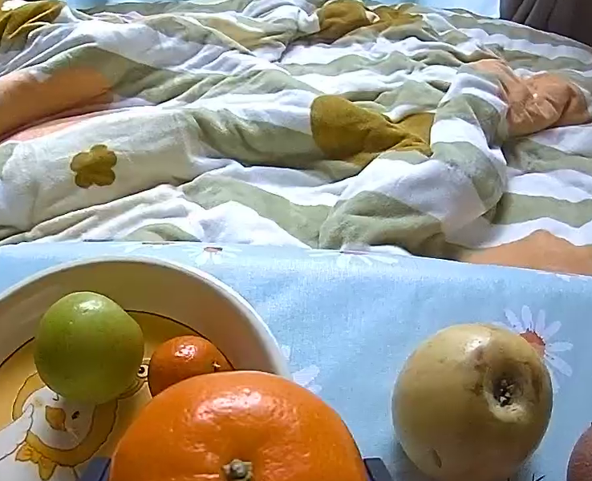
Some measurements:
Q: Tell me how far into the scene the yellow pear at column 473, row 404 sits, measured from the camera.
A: 17.0 cm or so.
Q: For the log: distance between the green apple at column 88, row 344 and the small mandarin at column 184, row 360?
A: Roughly 4.3 cm.
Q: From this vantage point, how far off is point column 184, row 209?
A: Maybe 57.7 cm.
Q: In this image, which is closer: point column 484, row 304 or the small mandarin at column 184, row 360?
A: Going with the small mandarin at column 184, row 360.
